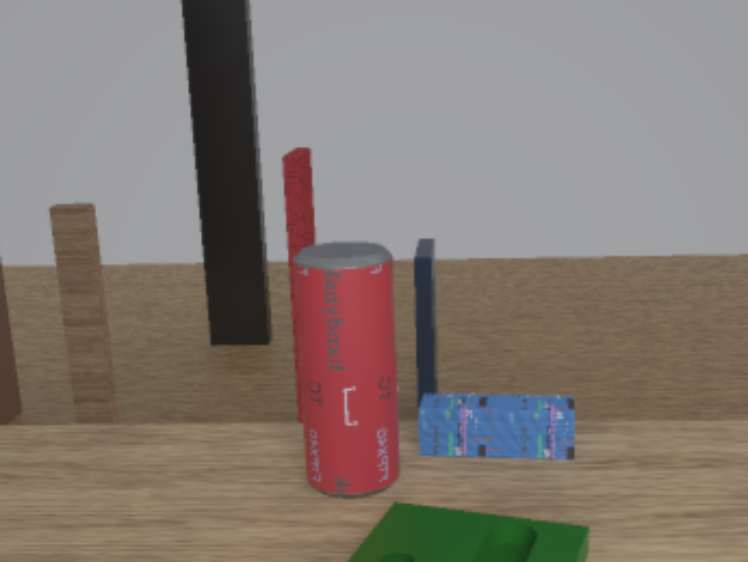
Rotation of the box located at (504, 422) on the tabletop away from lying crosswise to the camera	10 degrees
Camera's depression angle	13 degrees
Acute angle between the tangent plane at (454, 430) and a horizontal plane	90 degrees
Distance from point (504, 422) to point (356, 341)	0.12 meters
